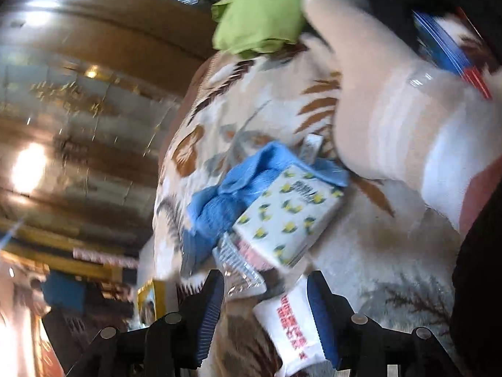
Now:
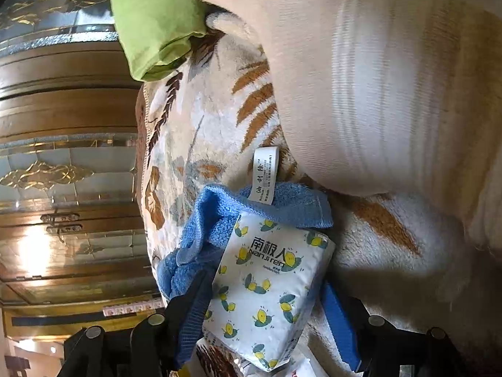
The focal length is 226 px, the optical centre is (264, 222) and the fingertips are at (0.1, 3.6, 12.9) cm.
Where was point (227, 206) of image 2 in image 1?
[279, 160]
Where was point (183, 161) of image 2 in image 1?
[237, 127]
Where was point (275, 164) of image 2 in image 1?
[318, 146]
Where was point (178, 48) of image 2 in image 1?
[274, 46]
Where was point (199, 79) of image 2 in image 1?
[274, 72]
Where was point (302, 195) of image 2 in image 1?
[333, 167]
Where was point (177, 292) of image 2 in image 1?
[206, 218]
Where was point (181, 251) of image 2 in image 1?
[224, 185]
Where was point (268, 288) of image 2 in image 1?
[299, 210]
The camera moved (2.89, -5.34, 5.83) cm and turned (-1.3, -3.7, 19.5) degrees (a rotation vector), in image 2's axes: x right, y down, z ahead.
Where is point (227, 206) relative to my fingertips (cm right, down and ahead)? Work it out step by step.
Match in image 1: (279, 160)
Lens distortion: small
With the camera's turn undone = (279, 160) rotated by (1.3, 3.7, -19.5) degrees = (271, 150)
Parallax in y = 150 − 206 = -56 px
Pixels from centre = 150 − 222 = -72 px
Depth = (focal length × move down − pixels from centre × move ahead) ÷ parallax = (226 × (-5.34) − (-72) × 5.83) ÷ (-56) = (-1206.84 − (-419.76)) ÷ (-56) = -787.08 ÷ (-56) = 14.1 cm
Right of the camera = (x − centre x) × depth ÷ focal length = (227 − 264) × 14.1 ÷ 226 = -2.3 cm
Down from the camera = (y − centre y) × depth ÷ focal length = (206 − 222) × 14.1 ÷ 226 = -1.0 cm
Offset = (right, down, depth) − fingertips = (-2.3, -1.0, 14.1) − (0.1, 3.6, 12.9) = (-2.4, -4.6, 1.2) cm
If I closed now, would that point be between the fingertips? no
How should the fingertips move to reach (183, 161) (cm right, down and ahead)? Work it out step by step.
Match in image 1: (237, 127)
Lens distortion: small
With the camera's turn undone = (237, 127) rotated by (1.3, 3.7, -19.5) degrees = (220, 134)
Parallax in x = 220 − 183 = 37 px
Pixels from centre = 220 − 264 = -44 px
Depth = (focal length × move right − pixels from centre × move ahead) ÷ parallax = (226 × 2.89 − (-44) × 5.83) ÷ 37 = (653.14 − (-256.52)) ÷ 37 = 909.66 ÷ 37 = 24.6 cm
Right of the camera ≈ -9.5 cm
Down from the camera ≈ -7.2 cm
Offset = (right, down, depth) − fingertips = (-9.5, -7.2, 24.6) − (0.1, 3.6, 12.9) = (-9.6, -10.8, 11.7) cm
If I closed now, would that point be between the fingertips? no
